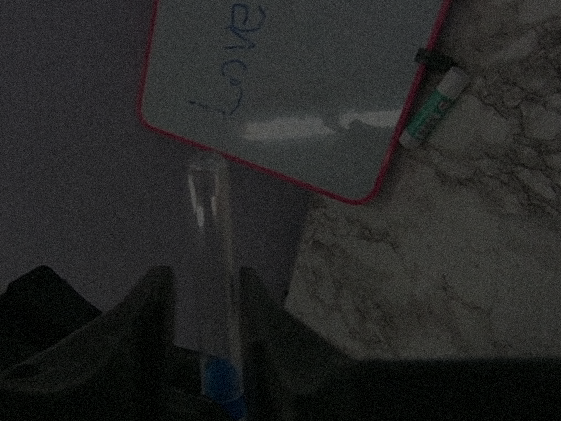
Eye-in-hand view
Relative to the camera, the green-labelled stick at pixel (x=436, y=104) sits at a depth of 448 millimeters.
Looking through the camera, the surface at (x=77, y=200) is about 575 millimeters away.
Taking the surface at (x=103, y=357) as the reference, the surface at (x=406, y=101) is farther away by 396 millimeters.
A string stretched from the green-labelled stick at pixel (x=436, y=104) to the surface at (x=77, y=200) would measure 418 millimeters.
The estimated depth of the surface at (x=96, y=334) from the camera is 88 millimeters.
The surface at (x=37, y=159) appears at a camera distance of 544 millimeters.
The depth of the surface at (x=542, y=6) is 388 millimeters.
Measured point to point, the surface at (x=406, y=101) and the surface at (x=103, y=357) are 441 millimeters apart.
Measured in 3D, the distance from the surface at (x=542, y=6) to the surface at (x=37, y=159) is 518 millimeters.
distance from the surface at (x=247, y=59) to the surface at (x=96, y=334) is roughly 463 millimeters
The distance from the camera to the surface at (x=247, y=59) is 512 millimeters.
